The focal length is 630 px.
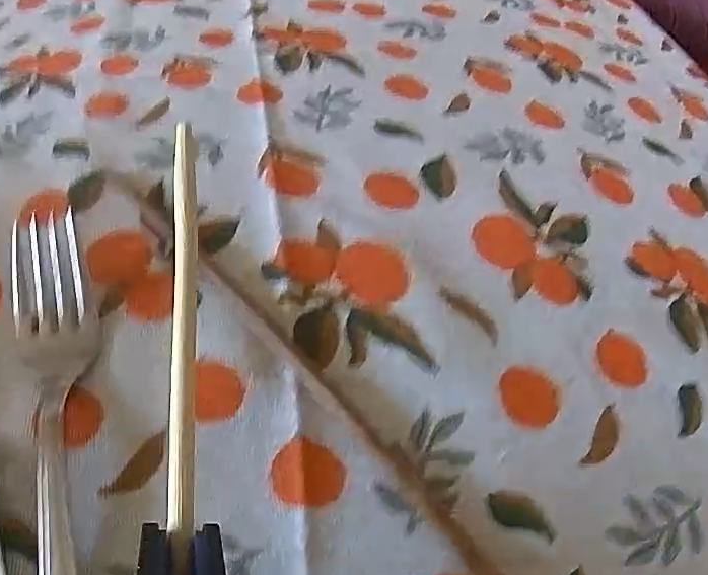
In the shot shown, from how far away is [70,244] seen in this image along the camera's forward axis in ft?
0.667

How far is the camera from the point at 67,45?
30.2cm

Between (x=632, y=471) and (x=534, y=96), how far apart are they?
0.192 meters

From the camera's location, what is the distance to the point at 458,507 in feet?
0.521

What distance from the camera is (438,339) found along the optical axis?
0.194 metres

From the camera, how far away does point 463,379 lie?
0.608 feet

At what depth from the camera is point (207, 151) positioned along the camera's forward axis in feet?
0.795

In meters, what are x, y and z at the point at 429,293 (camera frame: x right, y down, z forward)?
(0.025, 0.002, 0.205)

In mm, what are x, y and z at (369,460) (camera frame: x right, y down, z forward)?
(5, 46, 165)

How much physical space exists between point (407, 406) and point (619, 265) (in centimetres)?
11.1

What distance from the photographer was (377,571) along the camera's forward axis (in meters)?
0.145

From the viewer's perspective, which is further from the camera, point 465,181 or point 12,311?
point 465,181

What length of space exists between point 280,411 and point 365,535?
0.042 m

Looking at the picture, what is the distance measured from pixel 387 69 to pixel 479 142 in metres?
0.065

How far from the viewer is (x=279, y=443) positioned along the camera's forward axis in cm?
16.4

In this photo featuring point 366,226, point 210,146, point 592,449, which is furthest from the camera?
point 210,146

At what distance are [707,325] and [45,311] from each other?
240mm

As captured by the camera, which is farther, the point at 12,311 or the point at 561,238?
the point at 561,238

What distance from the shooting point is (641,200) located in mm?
256

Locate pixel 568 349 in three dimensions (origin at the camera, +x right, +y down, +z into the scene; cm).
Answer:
(7.2, 1.7, 19.8)

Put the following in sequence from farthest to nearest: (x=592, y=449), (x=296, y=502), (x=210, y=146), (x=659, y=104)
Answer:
(x=659, y=104), (x=210, y=146), (x=592, y=449), (x=296, y=502)

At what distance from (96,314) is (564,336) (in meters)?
0.153
